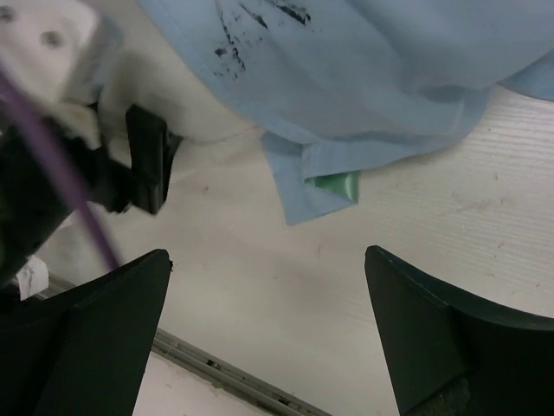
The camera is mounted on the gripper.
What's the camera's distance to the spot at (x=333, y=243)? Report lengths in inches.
Approximately 12 inches.
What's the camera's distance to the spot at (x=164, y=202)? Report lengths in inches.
Approximately 10 inches.
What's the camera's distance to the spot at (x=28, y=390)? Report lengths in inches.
Approximately 3 inches.
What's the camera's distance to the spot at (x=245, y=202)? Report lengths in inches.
Approximately 14 inches.
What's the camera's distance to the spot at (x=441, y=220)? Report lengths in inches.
Approximately 11 inches.
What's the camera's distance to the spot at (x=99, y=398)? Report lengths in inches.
Approximately 4 inches.
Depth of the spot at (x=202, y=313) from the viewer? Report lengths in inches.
The depth is 15 inches.
